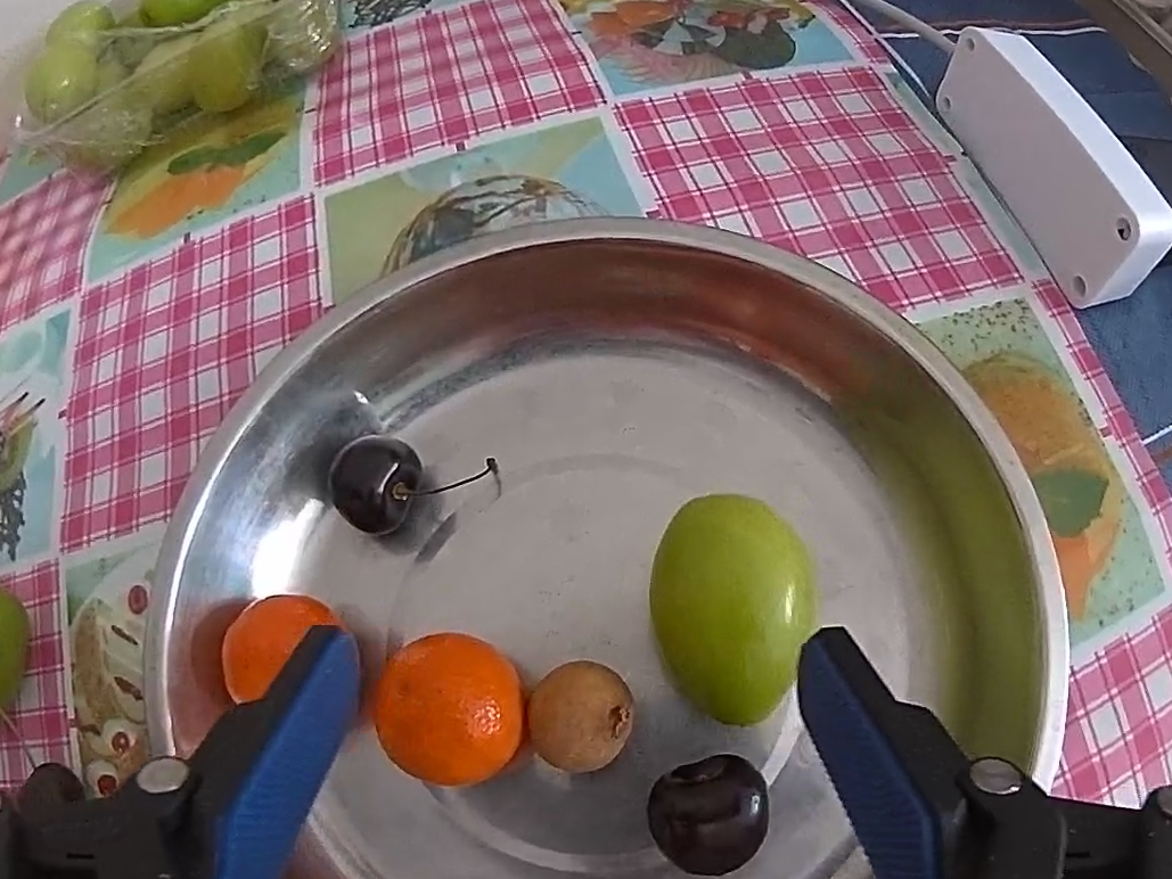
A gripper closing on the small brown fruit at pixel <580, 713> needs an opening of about 0.024 m.
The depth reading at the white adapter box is 0.183 m.
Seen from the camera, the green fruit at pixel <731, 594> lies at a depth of 0.147 m.
